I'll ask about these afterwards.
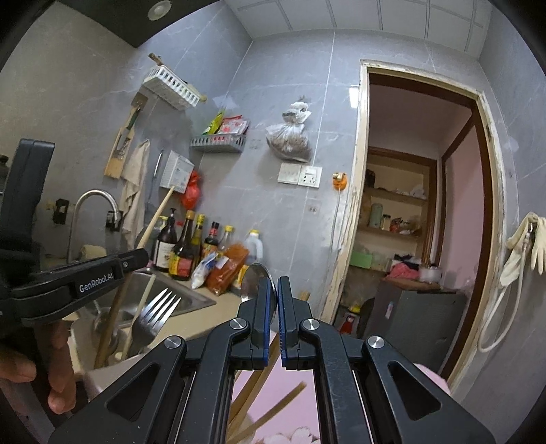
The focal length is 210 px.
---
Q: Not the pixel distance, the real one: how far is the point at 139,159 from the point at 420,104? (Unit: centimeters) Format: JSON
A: {"estimate_cm": 202.8}
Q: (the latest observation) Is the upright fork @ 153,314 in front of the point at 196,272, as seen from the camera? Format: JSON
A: {"estimate": true}
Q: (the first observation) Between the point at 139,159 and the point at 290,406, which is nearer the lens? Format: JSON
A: {"estimate": "point at 290,406"}
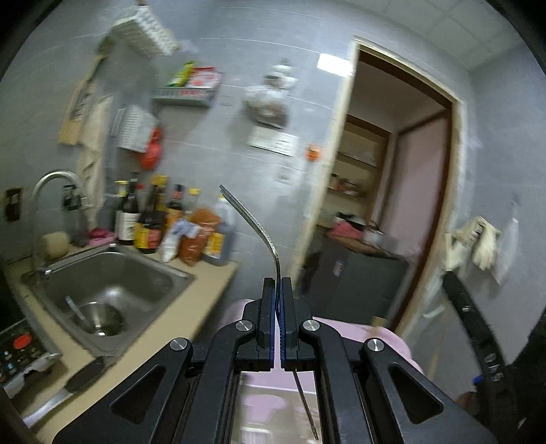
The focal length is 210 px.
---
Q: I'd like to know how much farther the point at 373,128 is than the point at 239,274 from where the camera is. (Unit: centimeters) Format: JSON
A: {"estimate_cm": 101.6}
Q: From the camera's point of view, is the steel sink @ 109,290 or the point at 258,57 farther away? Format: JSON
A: {"estimate": "point at 258,57"}
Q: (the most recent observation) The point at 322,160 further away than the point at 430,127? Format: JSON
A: {"estimate": false}
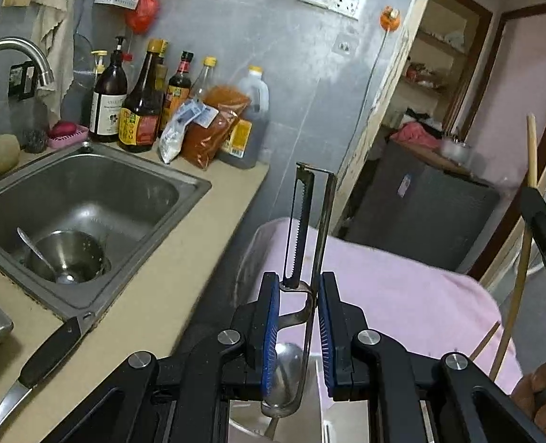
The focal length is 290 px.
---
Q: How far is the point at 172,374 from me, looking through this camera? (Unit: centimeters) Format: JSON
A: {"estimate_cm": 7.0}
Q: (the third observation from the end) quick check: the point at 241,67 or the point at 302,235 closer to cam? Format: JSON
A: {"estimate": "point at 302,235"}
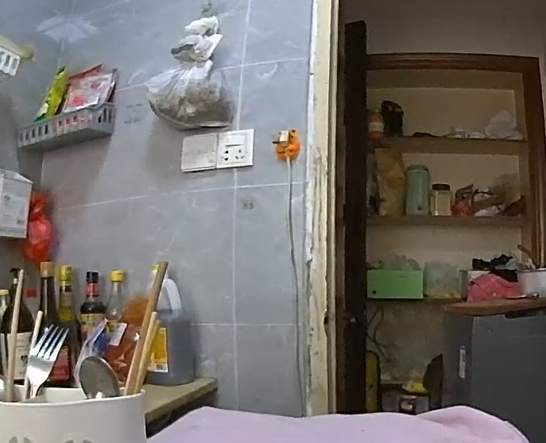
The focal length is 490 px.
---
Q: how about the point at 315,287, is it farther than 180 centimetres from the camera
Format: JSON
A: {"estimate": false}
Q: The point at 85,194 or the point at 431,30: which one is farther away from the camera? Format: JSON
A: {"estimate": "point at 431,30"}
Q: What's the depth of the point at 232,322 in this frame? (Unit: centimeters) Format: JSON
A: {"estimate_cm": 104.2}
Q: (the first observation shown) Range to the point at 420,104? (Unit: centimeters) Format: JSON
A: {"estimate_cm": 121.0}
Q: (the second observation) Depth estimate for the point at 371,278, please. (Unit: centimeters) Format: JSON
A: {"estimate_cm": 121.8}
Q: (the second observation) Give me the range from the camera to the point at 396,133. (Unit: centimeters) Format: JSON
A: {"estimate_cm": 179.6}
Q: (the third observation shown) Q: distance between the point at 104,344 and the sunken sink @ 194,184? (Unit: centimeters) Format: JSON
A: {"estimate_cm": 39.7}
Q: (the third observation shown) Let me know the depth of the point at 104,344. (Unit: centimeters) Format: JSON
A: {"estimate_cm": 23.9}
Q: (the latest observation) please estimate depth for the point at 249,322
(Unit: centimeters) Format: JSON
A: {"estimate_cm": 103.3}
